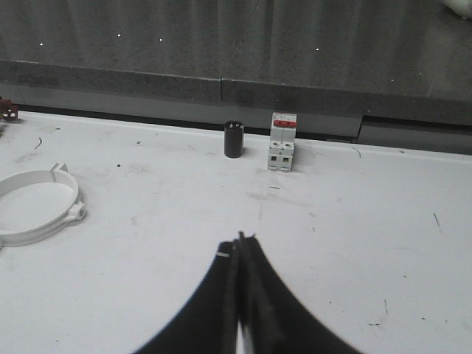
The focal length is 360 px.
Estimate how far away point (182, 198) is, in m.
0.49
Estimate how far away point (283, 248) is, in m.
0.42
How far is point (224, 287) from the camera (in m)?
0.08
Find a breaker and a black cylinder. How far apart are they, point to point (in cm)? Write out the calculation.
Breaker: at (284, 122), depth ≈ 50.8 cm
Black cylinder: at (233, 128), depth ≈ 53.2 cm
Offset across the image ≈ 7.2 cm
Depth offset = 53.2 − 50.8 = 2.4 cm
Straight-line distance = √(offset across the image² + depth offset²) = √(7.2² + 2.4²) = 7.6 cm
